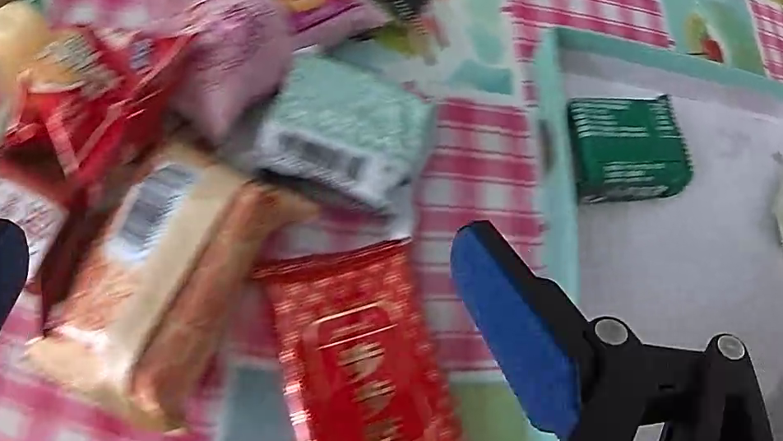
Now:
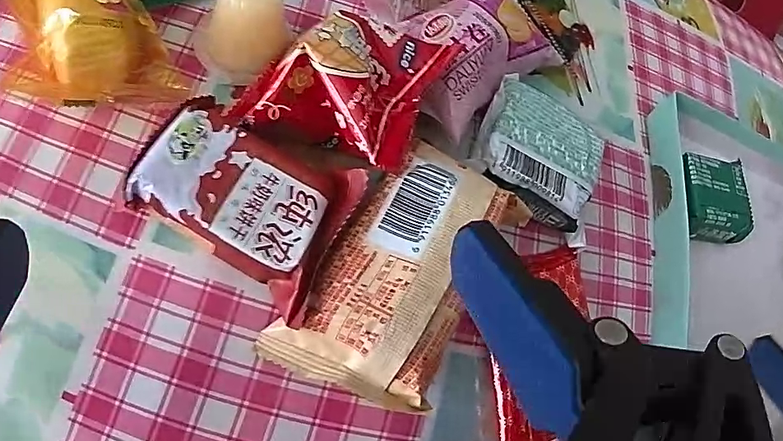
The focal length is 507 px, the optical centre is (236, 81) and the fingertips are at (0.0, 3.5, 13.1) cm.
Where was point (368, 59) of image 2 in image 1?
[88, 67]
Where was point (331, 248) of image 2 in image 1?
[76, 260]
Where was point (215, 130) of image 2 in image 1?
out of view
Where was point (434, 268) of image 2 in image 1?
[156, 277]
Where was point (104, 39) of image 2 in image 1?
out of view
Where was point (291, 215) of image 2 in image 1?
[31, 230]
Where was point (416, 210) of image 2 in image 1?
[147, 217]
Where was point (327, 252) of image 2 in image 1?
[72, 265]
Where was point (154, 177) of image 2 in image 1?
out of view
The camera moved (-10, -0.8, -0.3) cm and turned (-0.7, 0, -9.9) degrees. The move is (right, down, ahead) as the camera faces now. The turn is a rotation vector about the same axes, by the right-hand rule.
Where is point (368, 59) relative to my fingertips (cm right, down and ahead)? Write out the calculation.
In image 1: (88, 67)
Lens distortion: small
With the camera's turn undone = (88, 67) rotated by (0.7, 0, 9.9) degrees = (93, 36)
Disparity in x = 93 - 368 = -275 px
Pixels from centre = 93 - 236 = -143 px
Depth = (focal length * move right - pixels from centre * move ahead) / disparity = (507 * (-10) - (-143) * (-0.3)) / (-275) = (-5070 - 42.9) / (-275) = -5112.9 / (-275) = 18.6 cm
Right of the camera: about 5.0 cm
Down from the camera: about -0.8 cm
Offset = (right, down, depth) - fingertips = (5.0, -0.8, 18.6) - (0.0, 3.5, 13.1) = (5.0, -4.3, 5.5) cm
If I closed now, would that point be between the fingertips? no
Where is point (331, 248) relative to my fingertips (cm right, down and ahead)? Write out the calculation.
In image 1: (76, 260)
Lens distortion: noticeable, but triangulation still works here
With the camera's turn undone = (76, 260) rotated by (0.7, 0, 9.9) degrees = (49, 223)
Disparity in x = 49 - 331 = -282 px
Pixels from centre = 49 - 236 = -187 px
Depth = (focal length * move right - pixels from centre * move ahead) / disparity = (507 * (-10) - (-187) * (-0.3)) / (-282) = (-5070 - 56.1) / (-282) = -5126.1 / (-282) = 18.2 cm
Right of the camera: about 3.6 cm
Down from the camera: about 6.3 cm
Offset = (right, down, depth) - fingertips = (3.6, 6.3, 18.2) - (0.0, 3.5, 13.1) = (3.6, 2.8, 5.1) cm
If I closed now, would that point be between the fingertips? no
